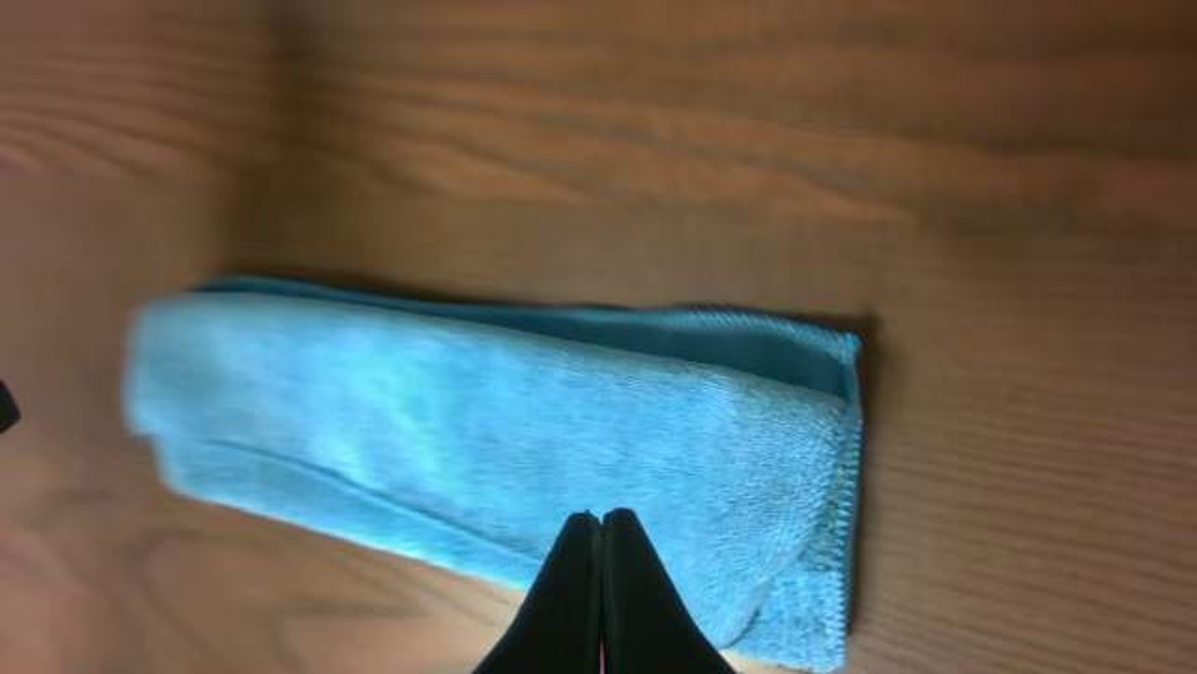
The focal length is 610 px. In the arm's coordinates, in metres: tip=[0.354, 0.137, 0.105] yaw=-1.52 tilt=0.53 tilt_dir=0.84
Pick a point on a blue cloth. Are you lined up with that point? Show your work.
Blue cloth: at (414, 427)
Spot straight below the gripper: (719, 430)
Offset right in the picture ≈ -0.126 m
Offset up in the picture ≈ -0.013 m
Picture right, in the arm's axes = (cos(yaw), sin(yaw)) = (cos(-1.52), sin(-1.52)) = (0.051, -0.999)
Picture up, in the arm's axes = (-sin(yaw), cos(yaw)) = (0.999, 0.051)
Move = offset right × picture right + offset up × picture up = -0.126 × (0.051, -0.999) + (-0.013) × (0.999, 0.051) = (-0.019, 0.125) m
Goal = tip + move = (0.354, 0.137) + (-0.019, 0.125) = (0.335, 0.262) m
Length of the move = √((-0.019)² + 0.125²) = 0.126 m
Lined up (within 0.02 m)? 0.126 ≥ 0.02, so no
